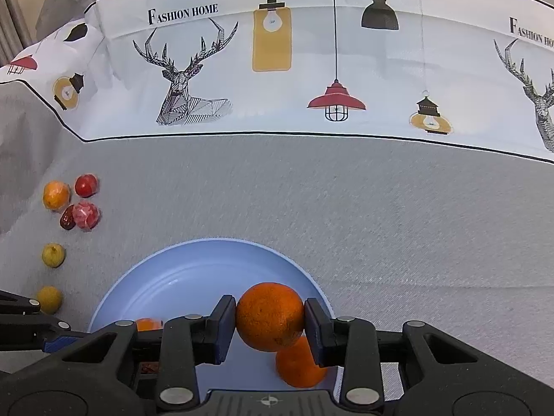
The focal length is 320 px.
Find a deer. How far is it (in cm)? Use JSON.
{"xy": [180, 108], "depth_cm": 45.7}
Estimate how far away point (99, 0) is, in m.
0.40
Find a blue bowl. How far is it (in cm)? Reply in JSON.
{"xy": [183, 279], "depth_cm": 26.6}
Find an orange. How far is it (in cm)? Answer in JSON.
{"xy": [269, 312], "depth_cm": 13.2}
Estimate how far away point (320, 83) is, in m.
0.42
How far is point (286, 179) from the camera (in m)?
0.34
